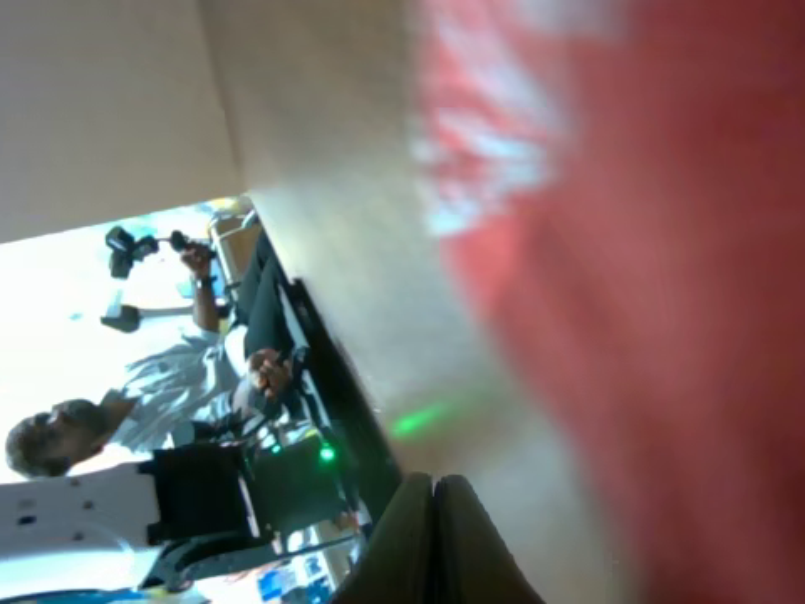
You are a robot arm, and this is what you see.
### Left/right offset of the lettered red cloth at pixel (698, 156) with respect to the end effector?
right by 0.045 metres

